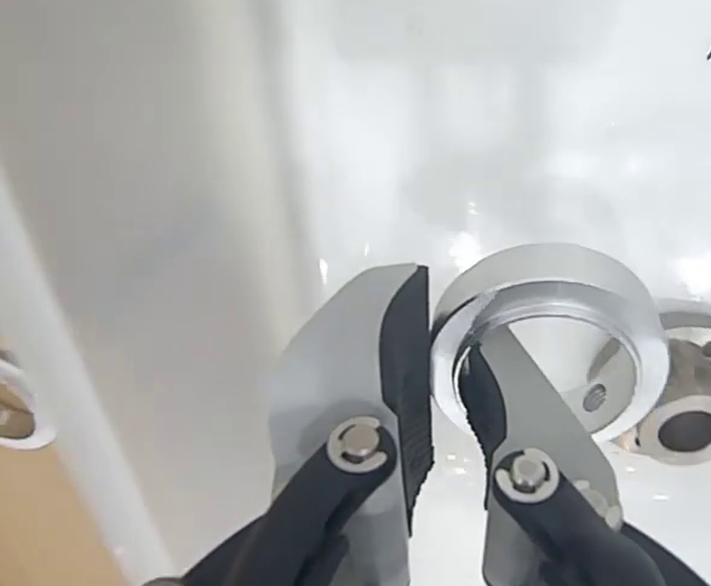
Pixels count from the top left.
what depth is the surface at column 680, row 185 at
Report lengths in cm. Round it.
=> 15 cm
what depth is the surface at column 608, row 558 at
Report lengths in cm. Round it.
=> 7 cm
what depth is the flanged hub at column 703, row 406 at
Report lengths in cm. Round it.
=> 15 cm
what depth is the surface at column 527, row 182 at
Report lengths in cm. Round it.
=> 16 cm
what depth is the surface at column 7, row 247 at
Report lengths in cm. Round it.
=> 8 cm
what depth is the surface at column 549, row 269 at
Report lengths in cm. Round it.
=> 11 cm
